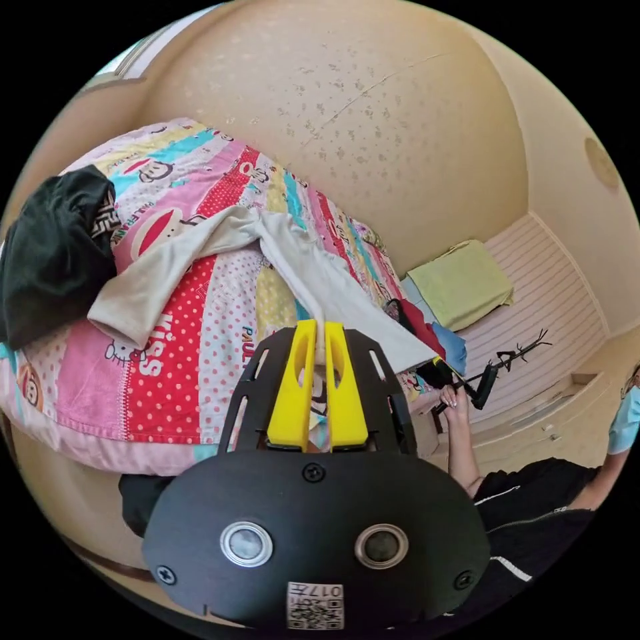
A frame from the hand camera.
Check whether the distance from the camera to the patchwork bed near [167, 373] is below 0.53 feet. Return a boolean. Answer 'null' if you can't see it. false
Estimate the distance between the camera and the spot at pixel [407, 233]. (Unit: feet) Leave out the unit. 6
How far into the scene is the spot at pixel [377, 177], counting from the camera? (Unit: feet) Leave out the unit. 4
